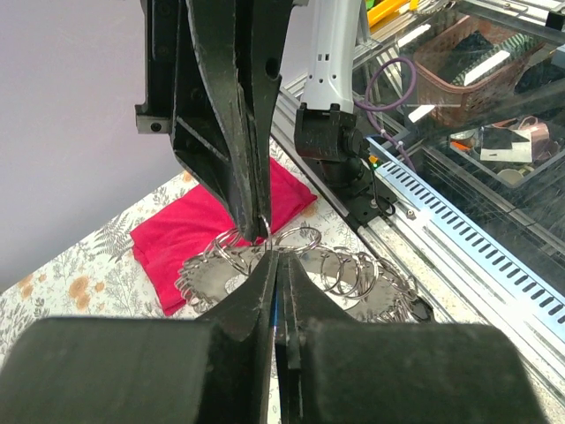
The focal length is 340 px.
The spot at pixel column 213, row 388 lies at roughly 36 millimeters from the camera.
The real-world distance between the spot at pixel column 144, row 175 and the spot at pixel column 299, row 13 is approximately 477 millimeters.
The camera depth at the spot at pixel column 299, row 13 is 699 millimeters.
Comparing the spot at pixel column 274, row 283 with the spot at pixel column 478, row 67, the nearer to the camera is the spot at pixel column 274, row 283.
In this image, the spot at pixel column 61, row 238 is behind the spot at pixel column 234, row 54 by roughly 612 millimeters.
The distance from the camera to the spot at pixel column 144, row 175 is 762 millimeters.
